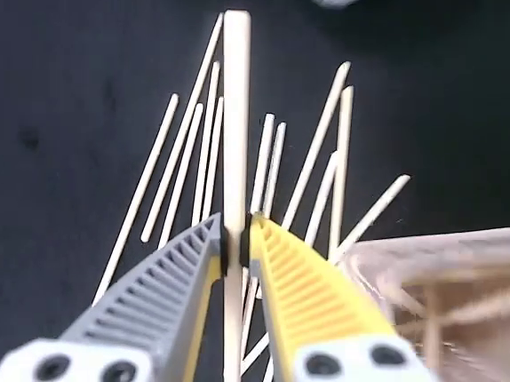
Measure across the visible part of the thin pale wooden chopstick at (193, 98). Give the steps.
Real size ≈ 20.6 cm
Edges: (144, 241), (222, 16)
Apparent size = √((222 − 144)² + (241 − 16)²) = 238 px
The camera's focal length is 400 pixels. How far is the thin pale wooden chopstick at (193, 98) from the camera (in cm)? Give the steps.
Depth = focal length × real size ÷ apparent size = 400 × 20.6 ÷ 238 = 34.6 cm
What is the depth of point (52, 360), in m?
0.07
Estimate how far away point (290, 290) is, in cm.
10.0
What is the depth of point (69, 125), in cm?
35.1
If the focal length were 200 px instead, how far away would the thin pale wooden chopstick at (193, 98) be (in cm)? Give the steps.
Depth = focal length × real size ÷ apparent size = 200 × 20.6 ÷ 238 = 17.3 cm
